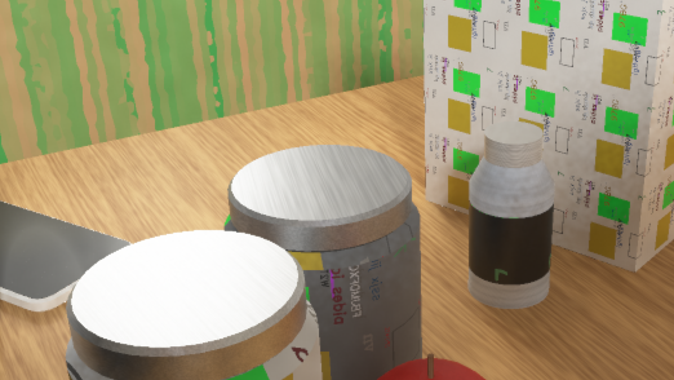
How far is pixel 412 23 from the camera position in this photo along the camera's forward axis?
117.8cm

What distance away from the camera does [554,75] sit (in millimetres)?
539

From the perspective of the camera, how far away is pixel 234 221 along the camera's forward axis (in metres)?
0.43

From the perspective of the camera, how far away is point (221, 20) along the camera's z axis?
3.519 feet

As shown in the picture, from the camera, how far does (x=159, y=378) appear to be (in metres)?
0.30

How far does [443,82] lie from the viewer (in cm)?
59.7

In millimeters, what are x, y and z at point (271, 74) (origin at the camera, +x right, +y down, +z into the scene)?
(-72, -128, 1122)

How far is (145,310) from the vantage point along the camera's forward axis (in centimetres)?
31.3

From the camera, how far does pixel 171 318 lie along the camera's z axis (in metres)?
0.31

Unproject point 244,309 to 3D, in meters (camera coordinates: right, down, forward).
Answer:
(-0.028, 0.037, 0.310)

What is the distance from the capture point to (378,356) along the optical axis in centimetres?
43.1

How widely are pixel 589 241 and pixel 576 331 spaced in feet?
0.26

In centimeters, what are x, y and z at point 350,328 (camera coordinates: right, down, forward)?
(0.6, 5.9, 41.9)
